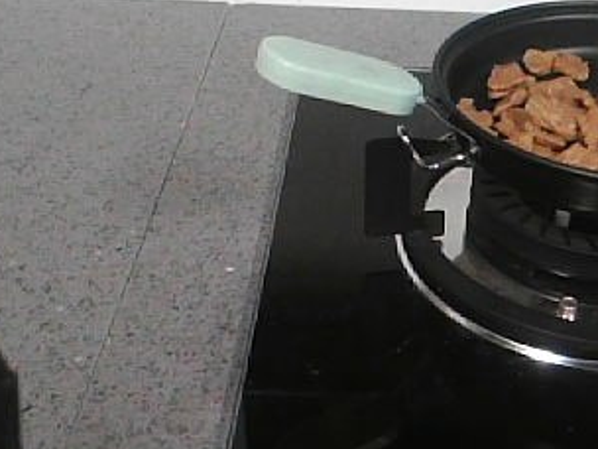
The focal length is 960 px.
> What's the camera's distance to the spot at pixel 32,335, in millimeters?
Roughly 414 mm
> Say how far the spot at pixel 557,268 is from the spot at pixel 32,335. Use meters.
Roughly 0.219 m
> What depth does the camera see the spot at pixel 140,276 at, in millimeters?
Roughly 442 mm
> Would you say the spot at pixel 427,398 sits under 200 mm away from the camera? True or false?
False
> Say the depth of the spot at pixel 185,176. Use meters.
Roughly 0.508 m
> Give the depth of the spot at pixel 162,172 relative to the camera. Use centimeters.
Roughly 51.2 cm
